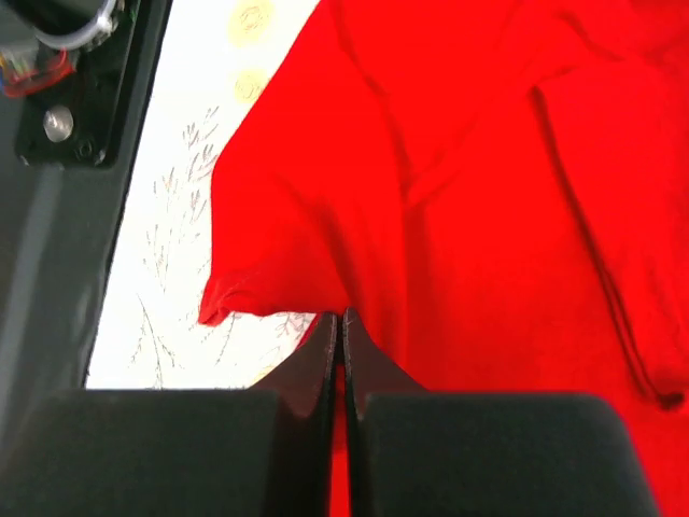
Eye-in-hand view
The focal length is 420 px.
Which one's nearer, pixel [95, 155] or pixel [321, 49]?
Pixel [321, 49].
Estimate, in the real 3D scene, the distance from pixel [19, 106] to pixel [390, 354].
28.4 cm.
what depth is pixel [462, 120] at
20.6 cm.
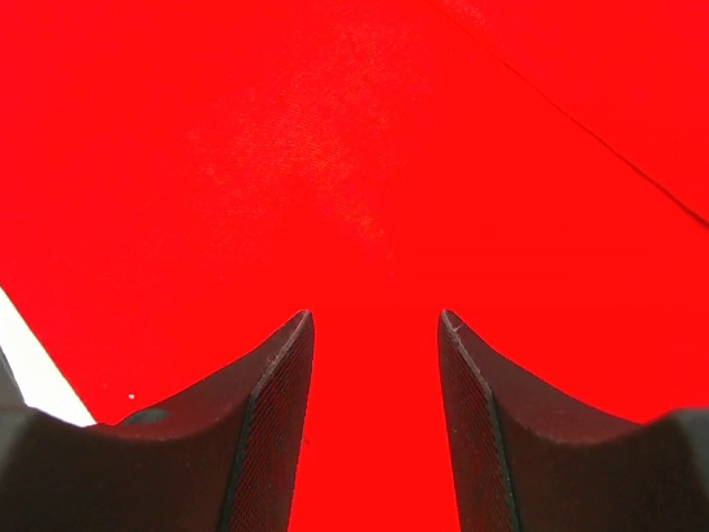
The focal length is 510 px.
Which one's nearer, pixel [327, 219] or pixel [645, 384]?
Pixel [645, 384].
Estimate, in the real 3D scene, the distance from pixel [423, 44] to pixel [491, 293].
10.5 cm.
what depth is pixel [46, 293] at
28.3 cm.
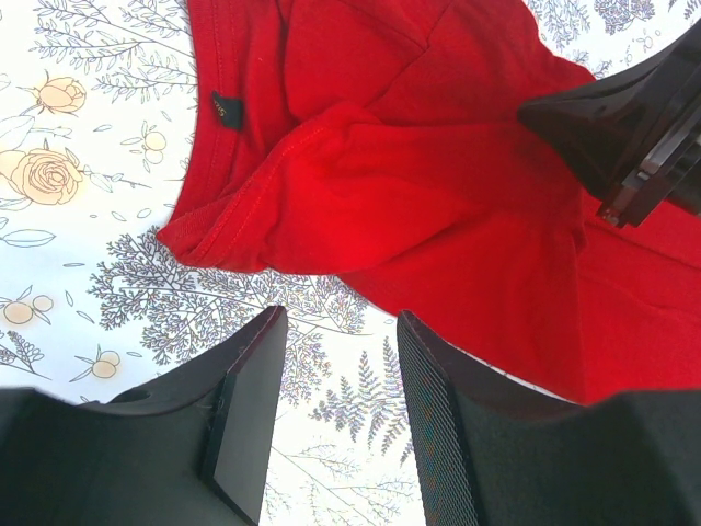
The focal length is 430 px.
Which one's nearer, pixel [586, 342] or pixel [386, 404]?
Pixel [386, 404].
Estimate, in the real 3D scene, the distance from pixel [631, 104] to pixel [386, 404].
21.6 cm.
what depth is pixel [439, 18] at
26.4 cm.
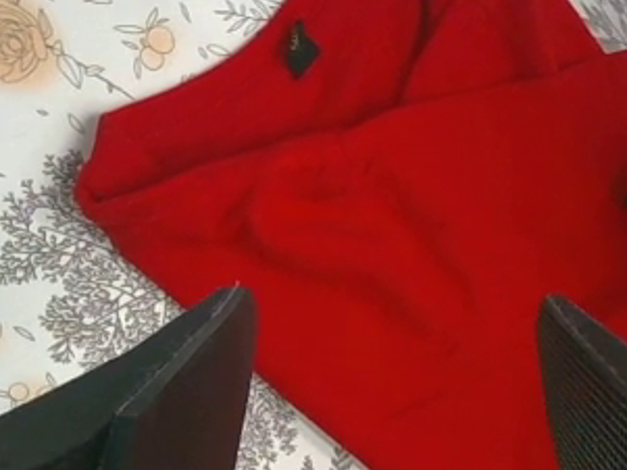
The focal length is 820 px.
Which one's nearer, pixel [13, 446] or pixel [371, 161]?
Pixel [13, 446].
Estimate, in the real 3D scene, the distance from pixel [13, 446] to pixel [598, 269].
35.1 cm.
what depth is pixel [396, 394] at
34.6 cm.
